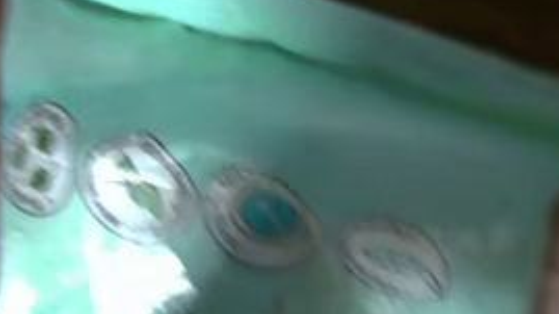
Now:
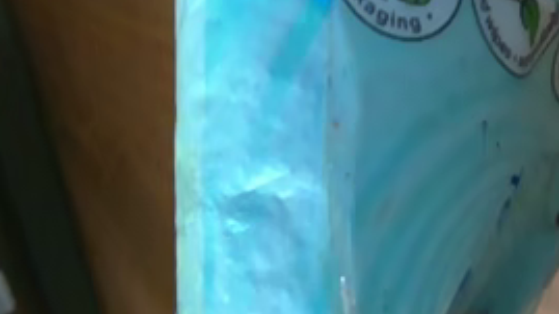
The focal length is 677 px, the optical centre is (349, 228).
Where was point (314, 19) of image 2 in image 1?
moved
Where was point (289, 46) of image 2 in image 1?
moved
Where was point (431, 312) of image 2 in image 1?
moved
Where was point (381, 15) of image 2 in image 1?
moved
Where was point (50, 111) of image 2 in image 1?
out of view
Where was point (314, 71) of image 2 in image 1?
moved
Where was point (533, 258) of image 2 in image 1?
moved
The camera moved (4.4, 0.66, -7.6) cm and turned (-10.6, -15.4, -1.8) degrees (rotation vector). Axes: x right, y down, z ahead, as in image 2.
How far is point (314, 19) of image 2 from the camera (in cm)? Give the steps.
In image 1: it moved, so can't triangulate
Estimated depth ≈ 6.2 cm
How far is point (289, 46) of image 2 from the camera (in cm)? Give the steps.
In image 1: it moved, so can't triangulate
Estimated depth ≈ 6.3 cm
